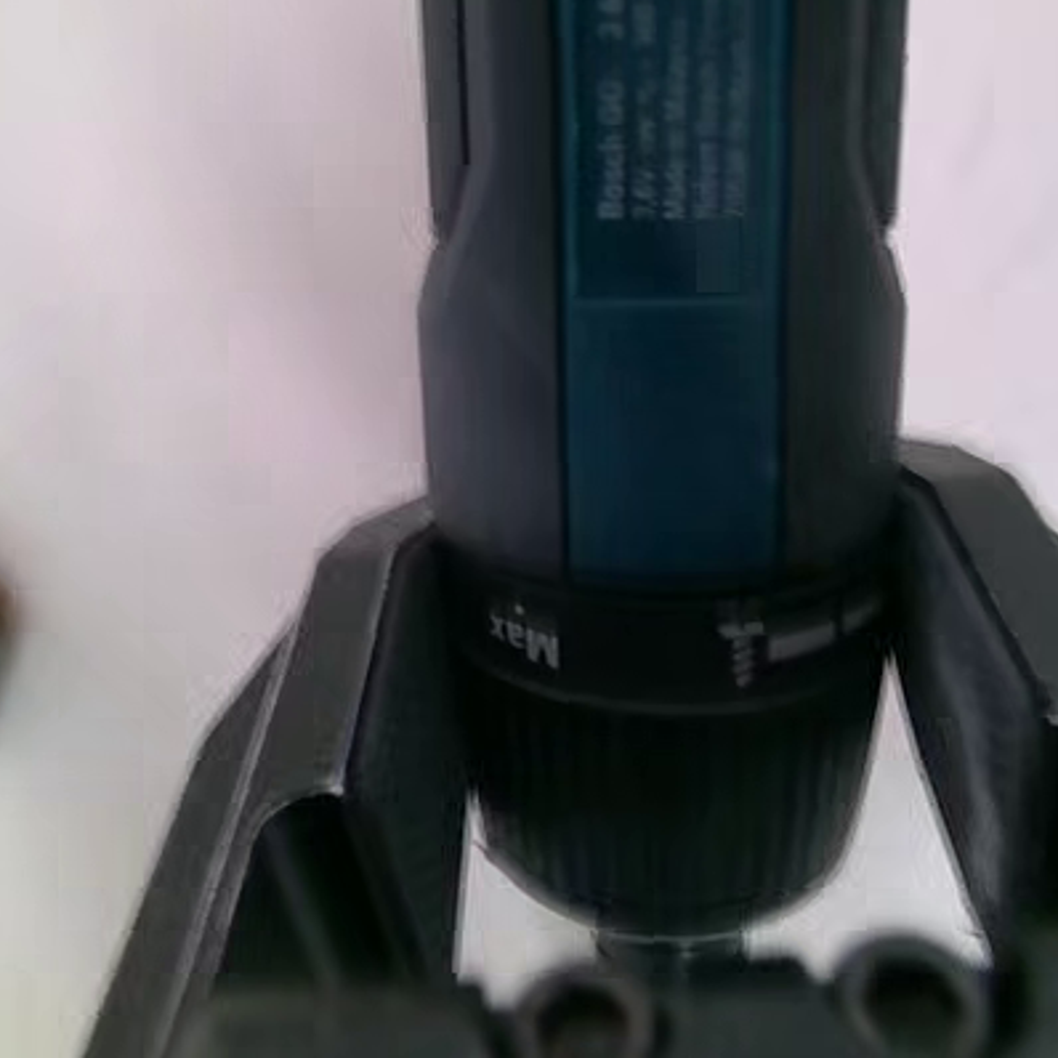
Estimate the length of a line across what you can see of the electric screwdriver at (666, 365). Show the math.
Physical size: about 3.4 cm
Opposite edges: (421, 365), (897, 365)
Apparent size = 897 - 421 = 476 px
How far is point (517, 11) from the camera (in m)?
0.06
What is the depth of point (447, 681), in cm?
8.3
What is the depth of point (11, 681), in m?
0.15
